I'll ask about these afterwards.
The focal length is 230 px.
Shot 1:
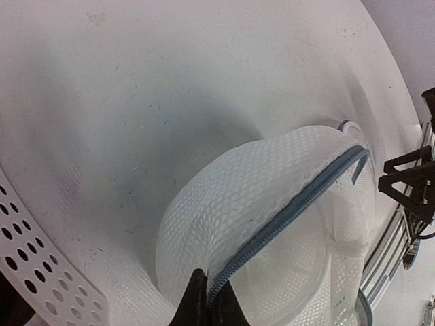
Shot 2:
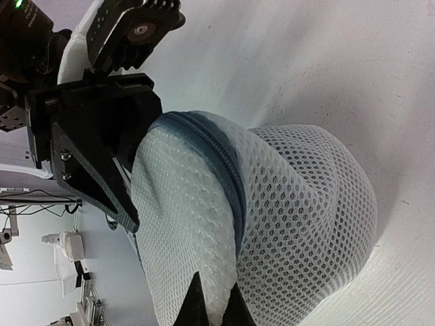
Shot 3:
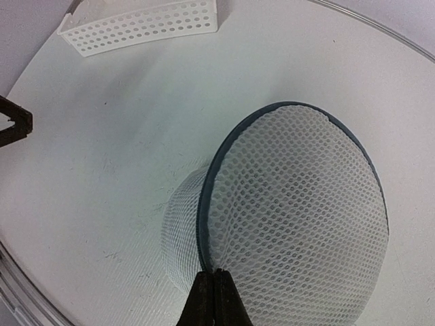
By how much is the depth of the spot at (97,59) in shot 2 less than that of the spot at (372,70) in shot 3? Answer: 19.3 cm.
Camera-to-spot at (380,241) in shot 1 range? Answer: 28.3 cm.
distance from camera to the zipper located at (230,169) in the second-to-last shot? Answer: 7.9 cm.
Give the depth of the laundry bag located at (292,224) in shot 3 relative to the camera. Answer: 11.2 cm.
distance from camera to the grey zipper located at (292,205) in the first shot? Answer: 7.9 cm.
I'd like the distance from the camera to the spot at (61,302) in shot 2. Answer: 122.6 cm.
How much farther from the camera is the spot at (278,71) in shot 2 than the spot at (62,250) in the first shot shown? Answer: 9.3 cm.
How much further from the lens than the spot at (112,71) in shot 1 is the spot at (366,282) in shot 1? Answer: 8.3 cm.
